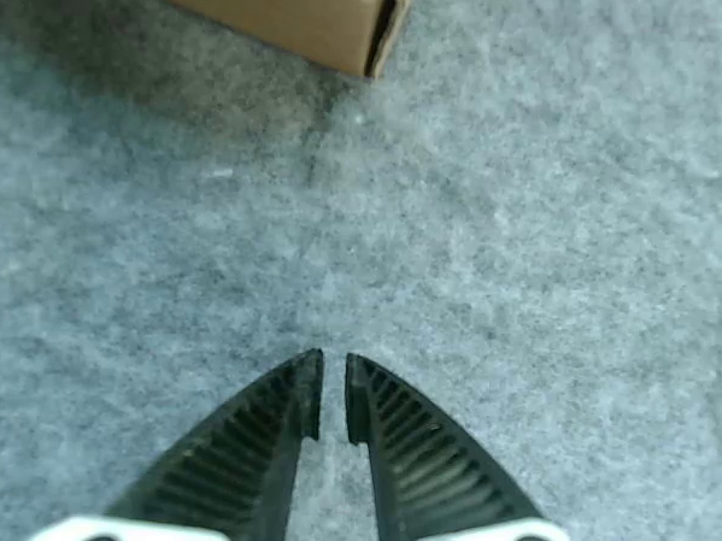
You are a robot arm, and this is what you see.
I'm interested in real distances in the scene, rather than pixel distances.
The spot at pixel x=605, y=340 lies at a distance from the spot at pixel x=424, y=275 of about 2 inches.
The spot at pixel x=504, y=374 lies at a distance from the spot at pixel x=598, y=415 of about 1 inch.
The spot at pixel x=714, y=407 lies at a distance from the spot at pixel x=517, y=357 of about 2 inches.
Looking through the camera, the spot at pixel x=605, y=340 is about 5 inches away.
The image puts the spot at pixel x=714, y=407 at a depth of 5 inches.
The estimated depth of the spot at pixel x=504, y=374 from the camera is 5 inches.
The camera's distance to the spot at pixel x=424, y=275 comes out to 5 inches.
